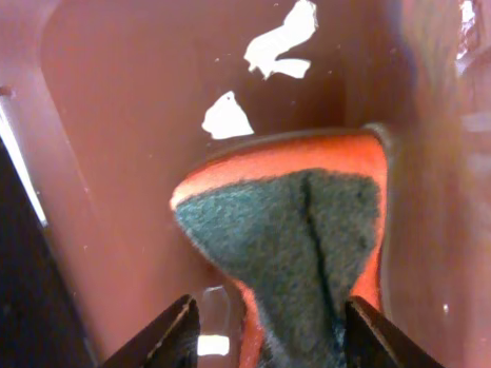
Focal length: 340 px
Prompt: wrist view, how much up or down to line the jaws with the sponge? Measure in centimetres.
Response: up: 3.2 cm

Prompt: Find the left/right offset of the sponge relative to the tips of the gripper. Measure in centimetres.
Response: right: 0.3 cm

